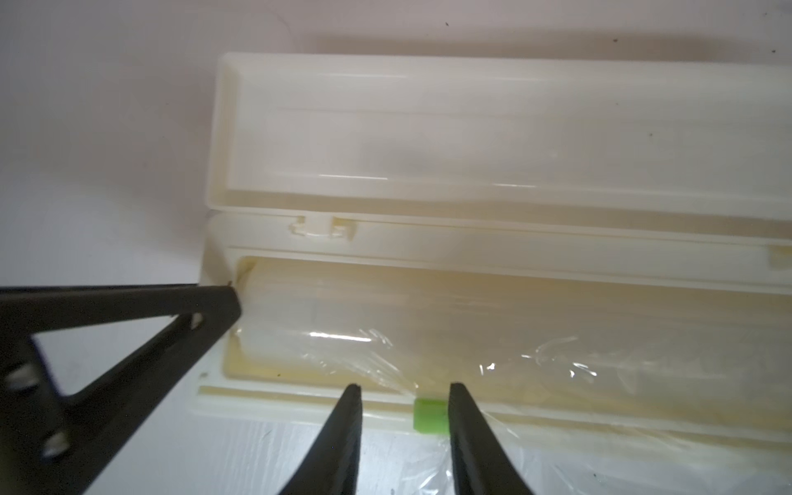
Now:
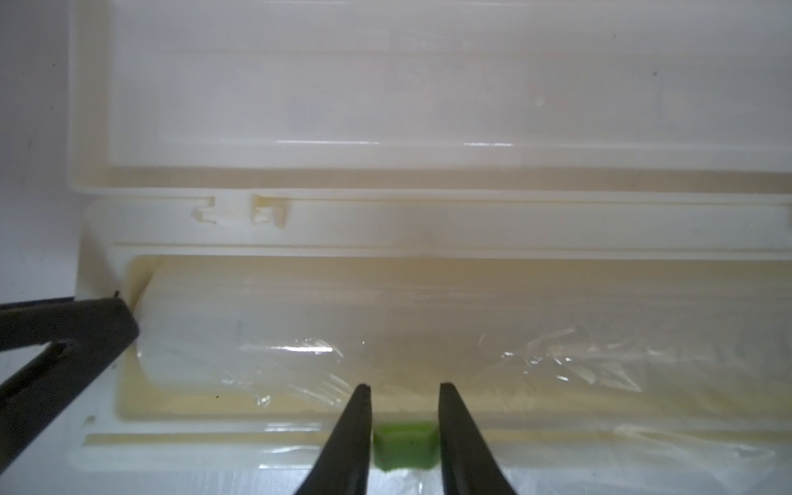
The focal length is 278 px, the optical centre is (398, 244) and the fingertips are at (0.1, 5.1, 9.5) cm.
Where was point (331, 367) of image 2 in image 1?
[382, 352]
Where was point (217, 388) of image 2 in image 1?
[295, 360]
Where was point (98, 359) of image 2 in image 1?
[218, 329]
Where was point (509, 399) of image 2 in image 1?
[521, 391]
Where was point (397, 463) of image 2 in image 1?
[432, 429]
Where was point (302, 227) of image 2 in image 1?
[365, 242]
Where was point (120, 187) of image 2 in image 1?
[236, 205]
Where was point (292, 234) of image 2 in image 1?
[357, 247]
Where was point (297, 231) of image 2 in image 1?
[361, 245]
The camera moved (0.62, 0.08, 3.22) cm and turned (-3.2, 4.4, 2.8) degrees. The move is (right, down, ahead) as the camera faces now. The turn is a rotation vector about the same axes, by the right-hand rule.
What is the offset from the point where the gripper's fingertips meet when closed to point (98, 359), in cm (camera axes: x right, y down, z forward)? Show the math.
Same point in image 1: (218, 329)
Lens distortion: small
Without the rotation = (218, 329) rotated by (3.2, -4.4, -2.8) degrees = (194, 326)
Parallax in x = 194 - 98 = 96 px
Pixels from centre = 194 - 398 = -204 px
Depth = (focal length * move right - pixels from centre * move ahead) / parallax = (278 * 0.62 - (-204) * 3.22) / 96 = (172.36 - (-656.88)) / 96 = 829.24 / 96 = 8.6 cm
Right of the camera ~ -9.4 cm
Down from the camera ~ 3.4 cm
Offset = (right, down, depth) - fingertips = (-9.4, 3.4, 8.6) - (0.1, 5.1, 9.5) = (-9.5, -1.7, -0.9) cm
Is that point where the fingertips would close? no
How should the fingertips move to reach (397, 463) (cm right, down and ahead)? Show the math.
Same point in image 1: (432, 429)
Lens distortion: small
Without the rotation = (432, 429) rotated by (3.2, -4.4, -2.8) degrees = (418, 405)
Parallax in y = 405 - 463 = -58 px
Pixels from centre = 405 - 244 = 161 px
Depth = (focal length * move down - pixels from centre * move ahead) / parallax = (278 * 0.08 - 161 * 3.22) / (-58) = (22.24 - 518.42) / (-58) = -496.18 / (-58) = 8.6 cm
Right of the camera ~ 0.0 cm
Down from the camera ~ 6.3 cm
Offset = (right, down, depth) - fingertips = (0.0, 6.3, 8.6) - (0.1, 5.1, 9.5) = (-0.1, 1.2, -0.9) cm
Is that point where the fingertips would close? yes
